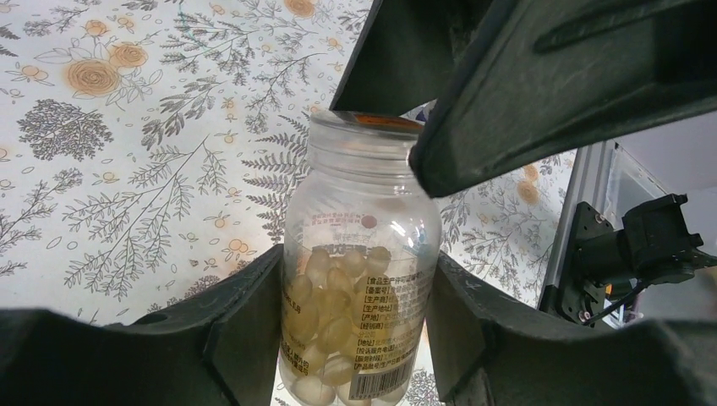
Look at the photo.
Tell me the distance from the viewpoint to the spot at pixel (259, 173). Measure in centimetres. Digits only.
36.0

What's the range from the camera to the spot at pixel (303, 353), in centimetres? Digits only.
11.0

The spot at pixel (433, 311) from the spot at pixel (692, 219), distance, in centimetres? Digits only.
41.9

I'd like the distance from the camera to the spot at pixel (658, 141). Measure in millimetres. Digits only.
656

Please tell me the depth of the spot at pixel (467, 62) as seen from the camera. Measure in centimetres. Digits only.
6.8

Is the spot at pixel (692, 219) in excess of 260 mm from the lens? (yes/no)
yes

